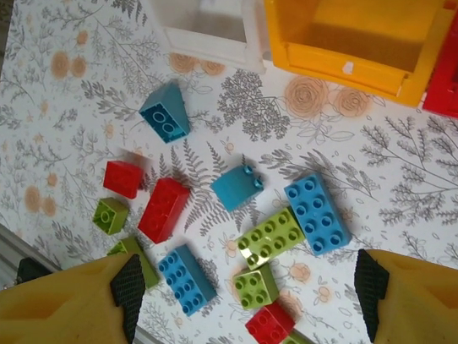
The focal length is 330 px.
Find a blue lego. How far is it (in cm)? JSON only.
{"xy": [193, 289], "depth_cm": 33.2}
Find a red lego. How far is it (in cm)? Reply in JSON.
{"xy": [168, 199], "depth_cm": 34.6}
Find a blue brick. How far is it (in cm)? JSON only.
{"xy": [320, 221], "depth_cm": 27.1}
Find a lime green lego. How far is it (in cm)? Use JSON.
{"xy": [279, 233], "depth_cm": 29.1}
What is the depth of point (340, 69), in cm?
25.1
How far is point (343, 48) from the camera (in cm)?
28.4
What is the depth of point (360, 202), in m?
0.28
